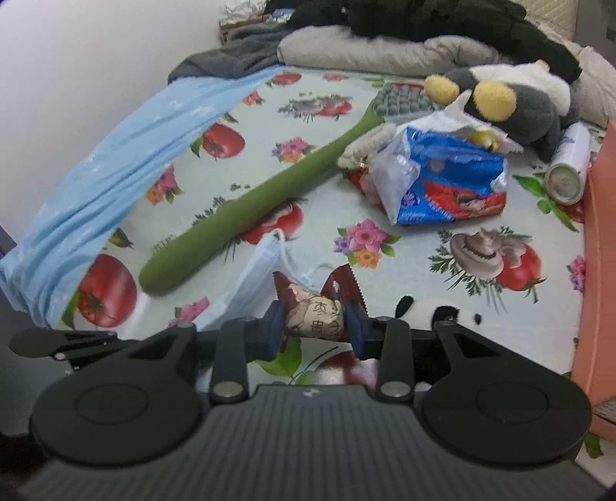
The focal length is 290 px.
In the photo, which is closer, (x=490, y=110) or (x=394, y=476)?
(x=394, y=476)

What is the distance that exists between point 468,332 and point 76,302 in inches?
11.10

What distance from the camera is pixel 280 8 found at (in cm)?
131.0

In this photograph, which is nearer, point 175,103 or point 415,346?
point 415,346

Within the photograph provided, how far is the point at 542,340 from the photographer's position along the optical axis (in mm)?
171

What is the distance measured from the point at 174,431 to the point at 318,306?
104 mm

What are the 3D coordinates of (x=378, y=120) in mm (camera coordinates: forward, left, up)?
(343, -86, 156)

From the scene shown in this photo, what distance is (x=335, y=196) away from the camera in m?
0.31

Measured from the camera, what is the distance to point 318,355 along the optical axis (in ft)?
0.65

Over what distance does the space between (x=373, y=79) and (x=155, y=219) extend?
0.47 metres

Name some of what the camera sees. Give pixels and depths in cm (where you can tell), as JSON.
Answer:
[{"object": "long green plush", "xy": [246, 216], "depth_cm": 27.9}, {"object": "small wrapped snack packet", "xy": [318, 318], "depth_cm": 13.9}, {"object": "torn blue tissue pack", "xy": [443, 181], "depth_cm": 26.8}, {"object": "mask", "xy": [250, 274], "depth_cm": 20.1}, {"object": "white spray can", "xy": [570, 166]}, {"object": "orange box", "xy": [601, 251]}]

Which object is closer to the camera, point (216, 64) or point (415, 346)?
point (415, 346)

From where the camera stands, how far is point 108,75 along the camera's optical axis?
88.2 centimetres

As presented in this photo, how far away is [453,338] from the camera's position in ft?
0.27

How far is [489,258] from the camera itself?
234 millimetres

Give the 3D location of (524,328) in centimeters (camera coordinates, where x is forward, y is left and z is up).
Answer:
(18.3, -17.9, -7.4)

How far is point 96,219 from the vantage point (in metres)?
0.33

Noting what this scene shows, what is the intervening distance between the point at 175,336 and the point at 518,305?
254mm
